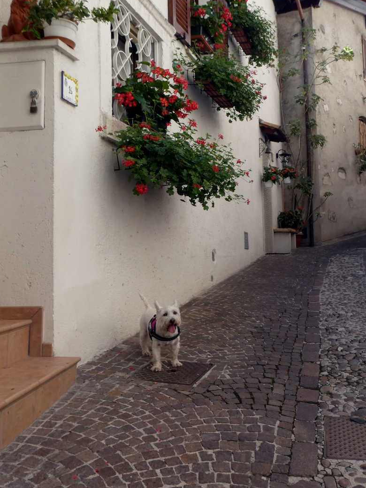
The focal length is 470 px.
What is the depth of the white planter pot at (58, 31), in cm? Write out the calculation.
Edges: (44, 26), (77, 31)
True size ~ 27.9 cm
Size in pixels = sqrt((77 - 44)**2 + (31 - 26)**2) = 33 px
Depth = focal length * true size / size in pixels = 470 * 27.9 / 33 = 397.4 cm
